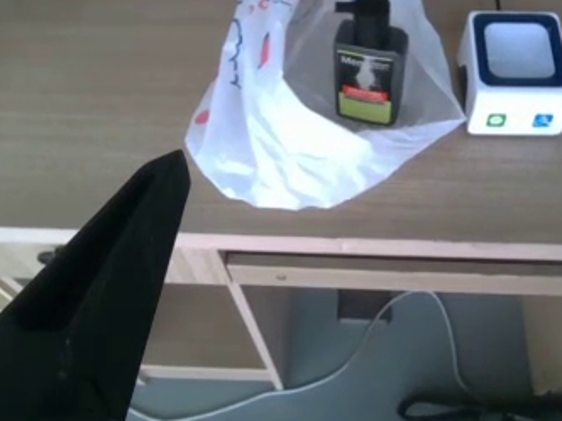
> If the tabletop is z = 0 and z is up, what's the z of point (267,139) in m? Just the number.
0.085
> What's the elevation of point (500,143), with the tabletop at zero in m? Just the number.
0.000
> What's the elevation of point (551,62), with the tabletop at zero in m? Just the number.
0.059
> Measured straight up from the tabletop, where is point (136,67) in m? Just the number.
0.000
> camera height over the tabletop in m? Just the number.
0.428
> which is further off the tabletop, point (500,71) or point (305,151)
point (305,151)
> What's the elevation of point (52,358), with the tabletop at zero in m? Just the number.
0.351
